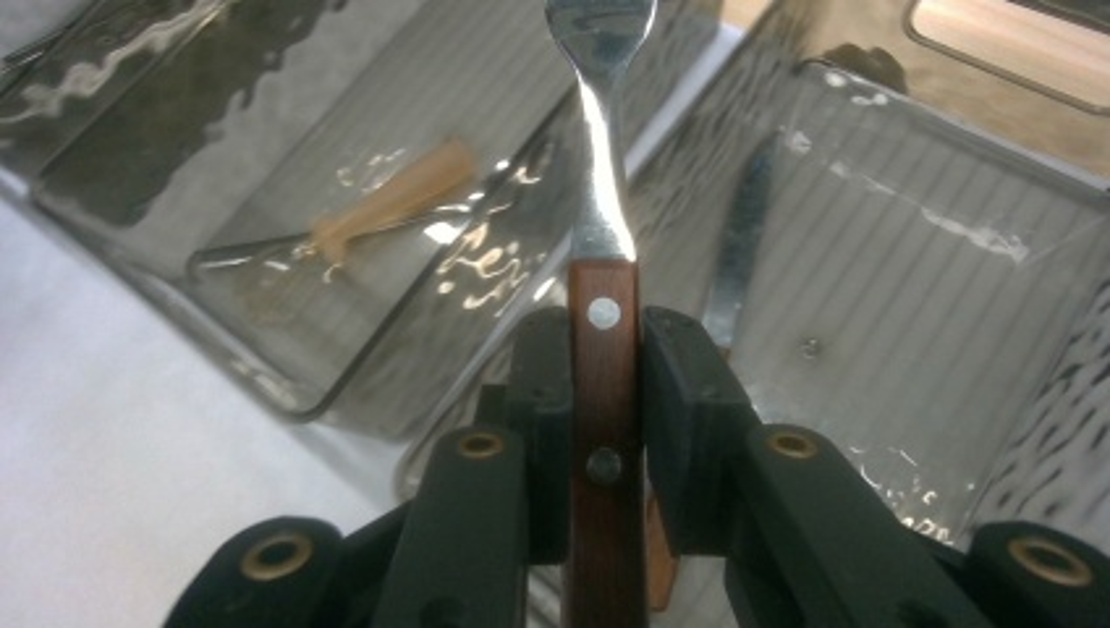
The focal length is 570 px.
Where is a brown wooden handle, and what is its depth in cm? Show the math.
Pixel: (430, 179)
Opposite edges: (319, 248), (471, 155)
Size in pixels = √((471 − 319)² + (248 − 155)²) = 178 px
Real size ≈ 8.0 cm
Distance from the camera = focal length × real size ÷ size in pixels = 570 × 8.0 ÷ 178 = 25.6 cm
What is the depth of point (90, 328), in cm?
27.5
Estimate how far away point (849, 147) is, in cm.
25.2
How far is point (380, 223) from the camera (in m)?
0.258
